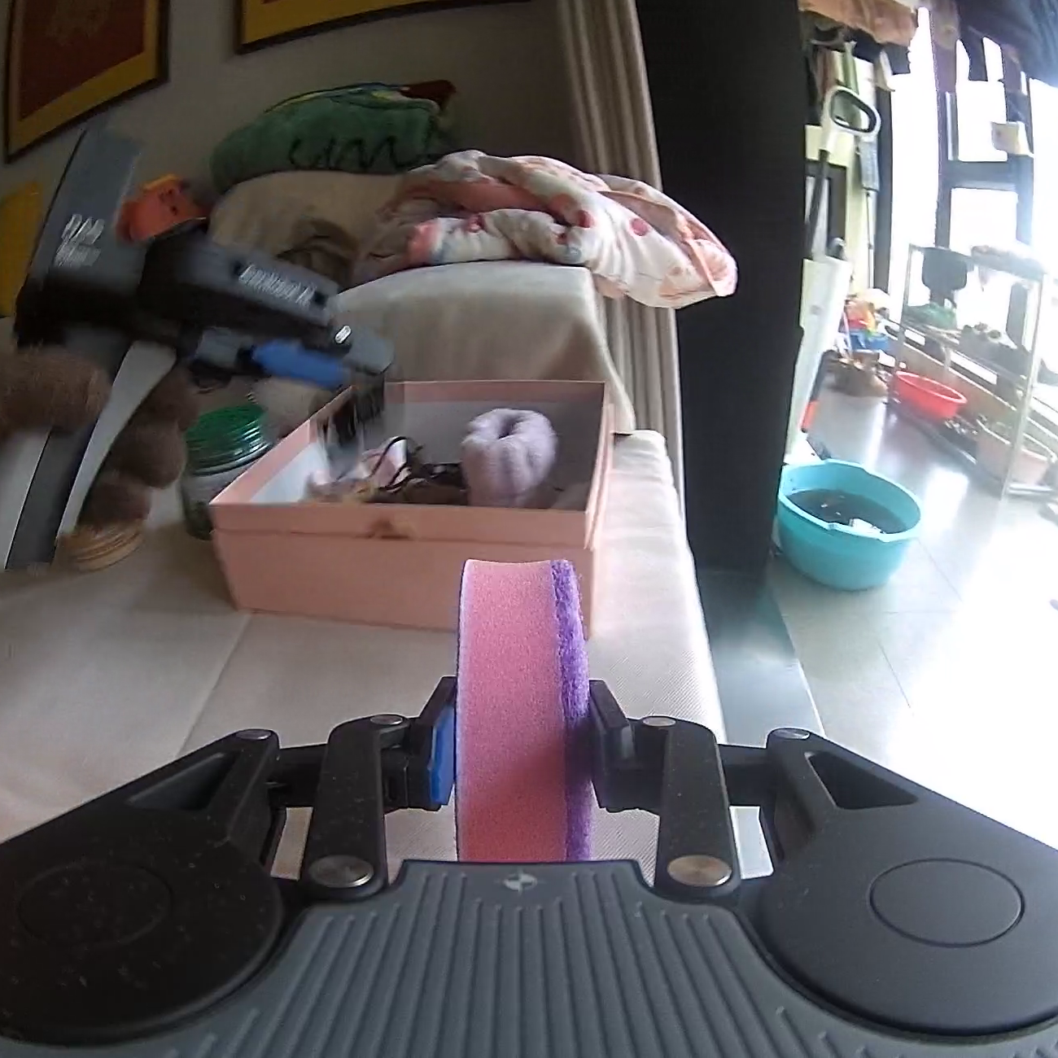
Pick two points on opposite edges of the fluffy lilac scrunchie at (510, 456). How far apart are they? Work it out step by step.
True size ≈ 5.3 cm
Edge pixels: (461, 456), (556, 460)
Size in the image = √((556 − 461)² + (460 − 456)²) = 95 px
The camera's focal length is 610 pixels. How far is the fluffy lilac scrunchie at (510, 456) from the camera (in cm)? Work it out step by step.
Distance from the camera = focal length × true size ÷ size in the image = 610 × 5.3 ÷ 95 = 34.0 cm
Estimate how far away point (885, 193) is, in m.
2.50
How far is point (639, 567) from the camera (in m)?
0.34
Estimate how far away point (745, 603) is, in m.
1.19
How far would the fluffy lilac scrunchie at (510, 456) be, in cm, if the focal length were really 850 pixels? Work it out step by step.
Distance from the camera = focal length × true size ÷ size in the image = 850 × 5.3 ÷ 95 = 47.4 cm
